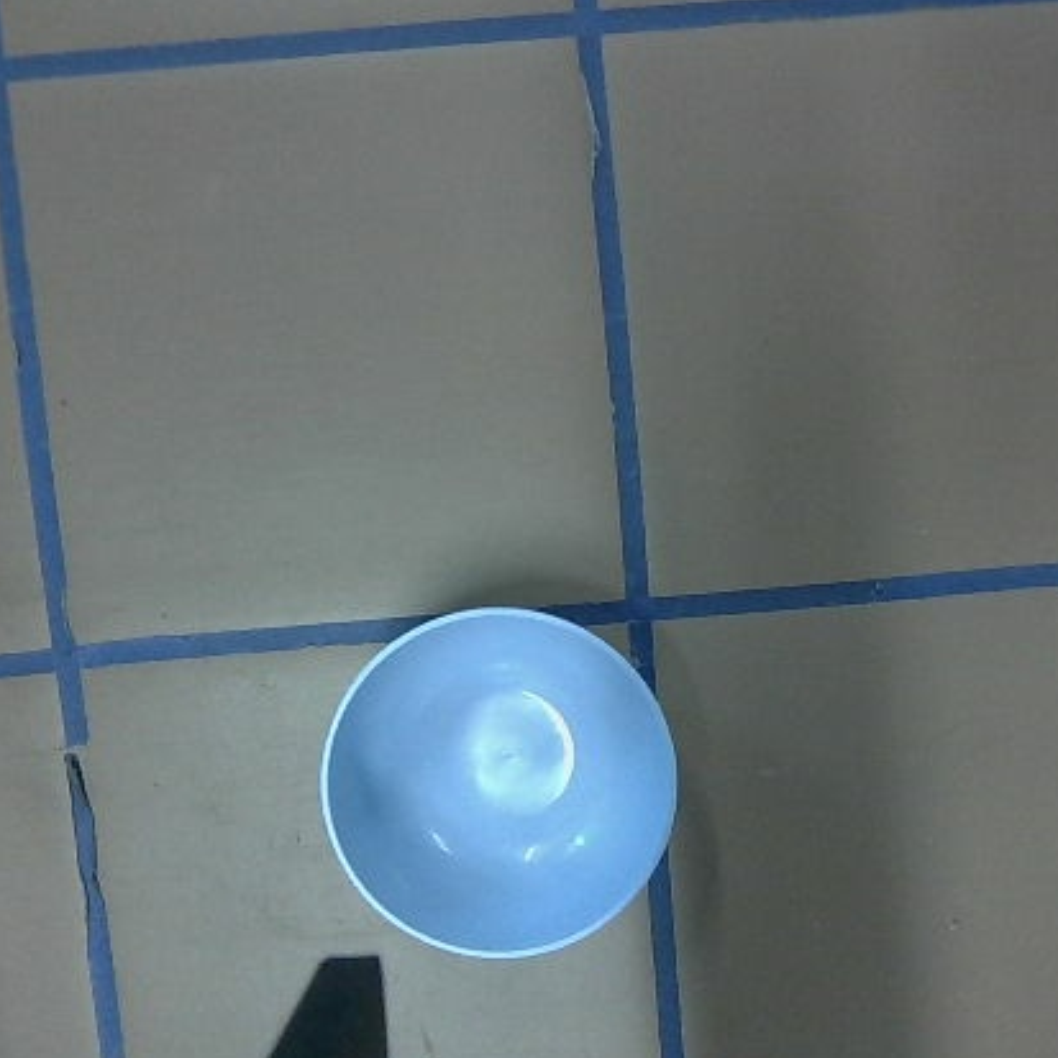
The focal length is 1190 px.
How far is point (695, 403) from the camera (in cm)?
49.4
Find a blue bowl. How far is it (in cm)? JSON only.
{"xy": [498, 780], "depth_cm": 50.2}
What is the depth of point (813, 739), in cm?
50.9
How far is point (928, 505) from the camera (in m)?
0.501
